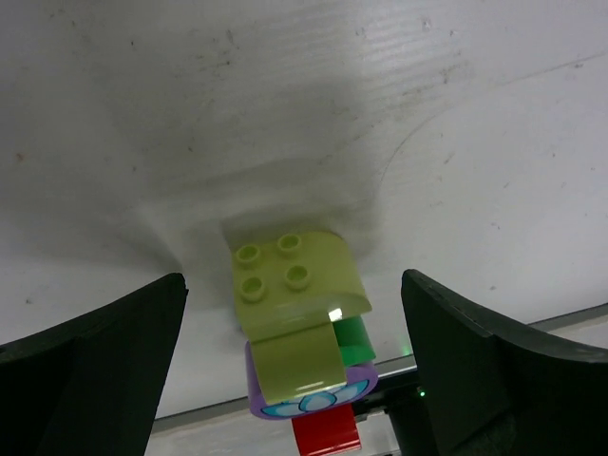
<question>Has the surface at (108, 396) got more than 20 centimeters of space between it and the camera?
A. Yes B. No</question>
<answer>B</answer>
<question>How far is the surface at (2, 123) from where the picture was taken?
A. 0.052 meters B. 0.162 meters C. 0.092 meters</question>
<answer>C</answer>
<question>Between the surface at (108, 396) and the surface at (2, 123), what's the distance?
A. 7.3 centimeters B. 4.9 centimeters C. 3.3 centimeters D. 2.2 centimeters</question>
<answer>A</answer>
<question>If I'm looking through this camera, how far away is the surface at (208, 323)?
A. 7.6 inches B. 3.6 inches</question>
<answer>A</answer>
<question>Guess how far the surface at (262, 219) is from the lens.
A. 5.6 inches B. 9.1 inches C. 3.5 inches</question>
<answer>A</answer>
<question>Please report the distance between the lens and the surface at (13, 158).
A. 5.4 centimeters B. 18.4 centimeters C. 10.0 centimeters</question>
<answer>C</answer>
